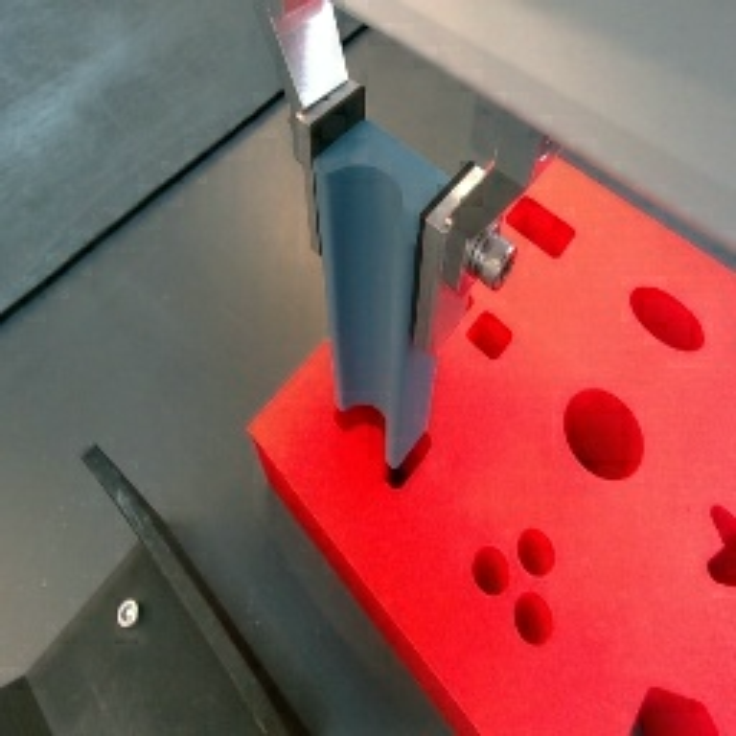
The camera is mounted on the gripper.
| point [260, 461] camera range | 252 mm |
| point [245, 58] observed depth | 374 mm |
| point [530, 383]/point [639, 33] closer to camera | point [639, 33] |
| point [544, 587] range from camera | 175 mm |
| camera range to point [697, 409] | 206 mm |
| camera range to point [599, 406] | 216 mm |
